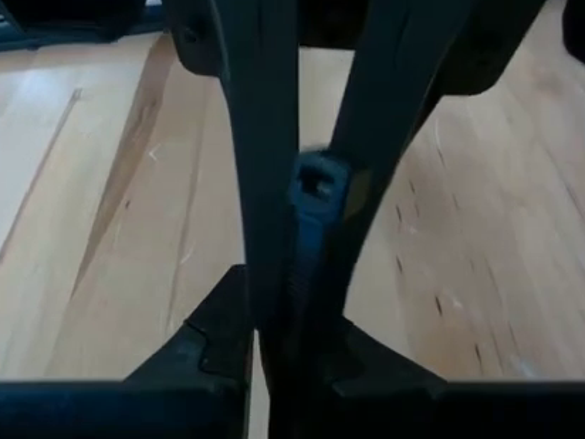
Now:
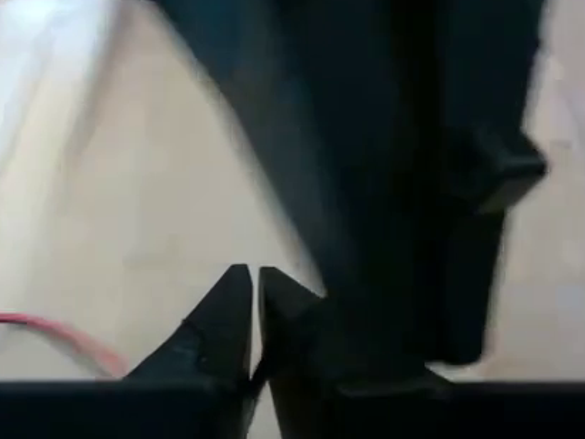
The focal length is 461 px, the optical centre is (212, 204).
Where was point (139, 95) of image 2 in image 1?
[169, 177]
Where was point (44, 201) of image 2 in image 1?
[60, 294]
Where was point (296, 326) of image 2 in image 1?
on the gripper
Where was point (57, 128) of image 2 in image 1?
[76, 210]
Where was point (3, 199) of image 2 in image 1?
[11, 290]
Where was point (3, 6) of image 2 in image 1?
[20, 78]
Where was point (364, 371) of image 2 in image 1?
on the gripper
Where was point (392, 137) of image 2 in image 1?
moved
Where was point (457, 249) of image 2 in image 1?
moved
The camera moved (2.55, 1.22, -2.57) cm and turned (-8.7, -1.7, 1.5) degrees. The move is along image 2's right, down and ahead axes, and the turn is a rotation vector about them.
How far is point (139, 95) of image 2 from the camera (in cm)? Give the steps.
In image 1: (169, 177)
Lens distortion: small
Without the rotation = (169, 177) rotated by (8.7, 1.7, -1.5) degrees = (180, 107)
Parallax in x = 180 − 139 = 41 px
Pixels from centre = 180 − 212 = -32 px
Depth = (focal length × move right − pixels from centre × move ahead) ÷ parallax = (461 × 2.55 − (-32) × (-2.57)) ÷ 41 = (1175.55 − 82.24) ÷ 41 = 1093.31 ÷ 41 = 26.7 cm
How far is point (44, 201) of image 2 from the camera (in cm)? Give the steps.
In image 1: (60, 294)
Lens distortion: small
Without the rotation = (60, 294) rotated by (8.7, 1.7, -1.5) degrees = (79, 226)
Parallax in x = 79 − 44 = 35 px
Pixels from centre = 79 − 212 = -133 px
Depth = (focal length × move right − pixels from centre × move ahead) ÷ parallax = (461 × 2.55 − (-133) × (-2.57)) ÷ 35 = (1175.55 − 341.81) ÷ 35 = 833.74 ÷ 35 = 23.8 cm
